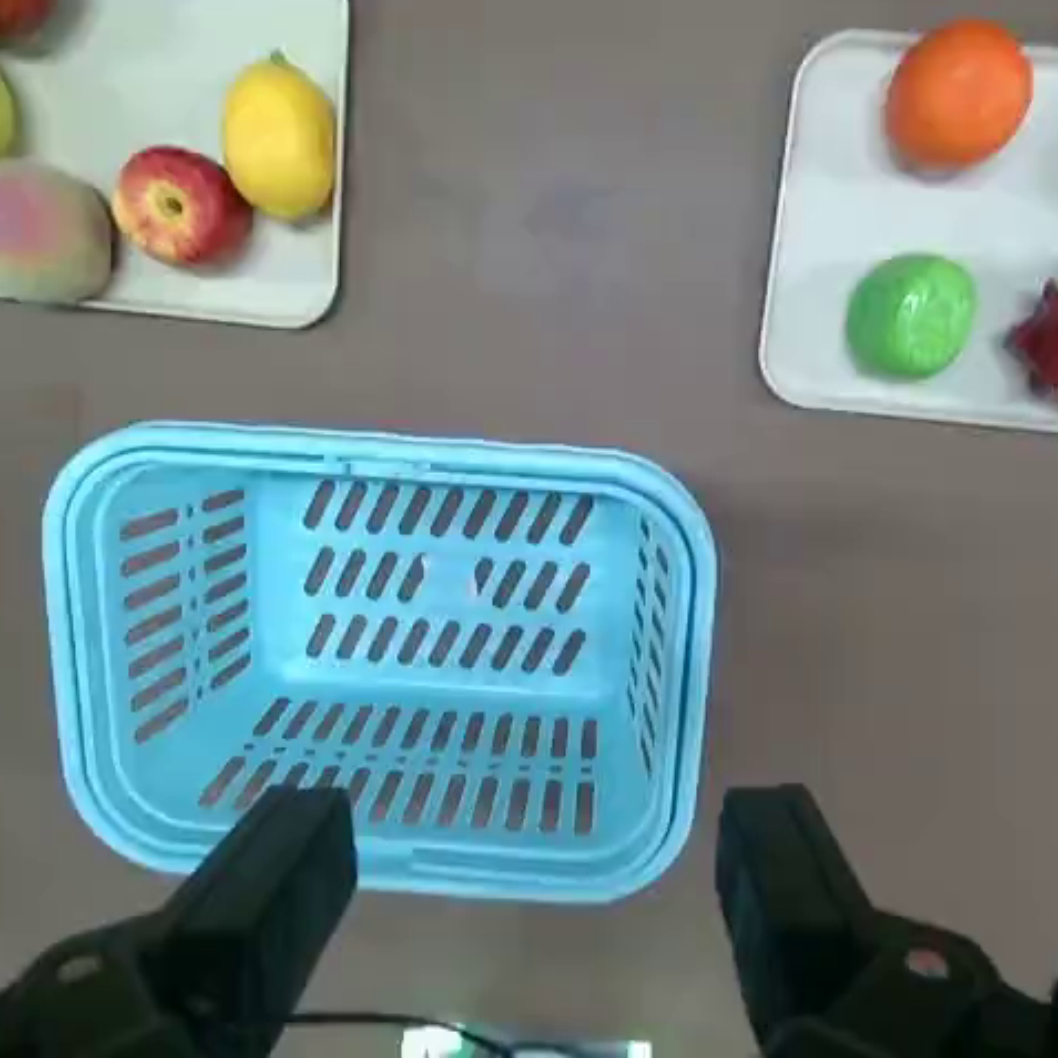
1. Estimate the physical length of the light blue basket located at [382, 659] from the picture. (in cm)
approximately 32.3 cm
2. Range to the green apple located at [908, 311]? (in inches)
approximately 18.8 in
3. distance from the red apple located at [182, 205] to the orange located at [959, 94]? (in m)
approximately 0.433 m
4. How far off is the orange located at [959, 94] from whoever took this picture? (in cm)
approximately 45.0 cm
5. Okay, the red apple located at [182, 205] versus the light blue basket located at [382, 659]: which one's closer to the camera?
the red apple
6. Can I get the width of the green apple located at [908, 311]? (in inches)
approximately 2.9 in
